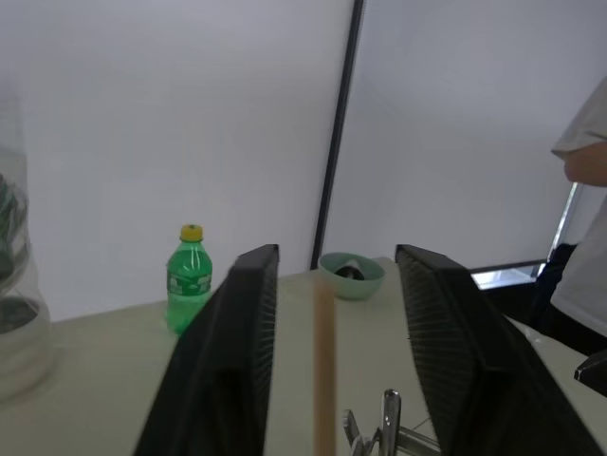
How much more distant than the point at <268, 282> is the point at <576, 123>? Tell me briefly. 732 mm.
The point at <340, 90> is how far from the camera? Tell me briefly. It's 904 mm away.
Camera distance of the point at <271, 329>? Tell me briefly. Its depth is about 78 mm.
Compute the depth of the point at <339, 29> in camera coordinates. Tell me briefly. 854 mm.
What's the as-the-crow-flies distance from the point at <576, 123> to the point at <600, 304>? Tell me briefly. The distance is about 410 mm.
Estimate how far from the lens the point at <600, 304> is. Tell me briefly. I'd say 832 mm.
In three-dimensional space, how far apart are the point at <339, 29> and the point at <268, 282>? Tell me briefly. Looks like 910 mm.
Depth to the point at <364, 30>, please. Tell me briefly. Approximately 881 mm.
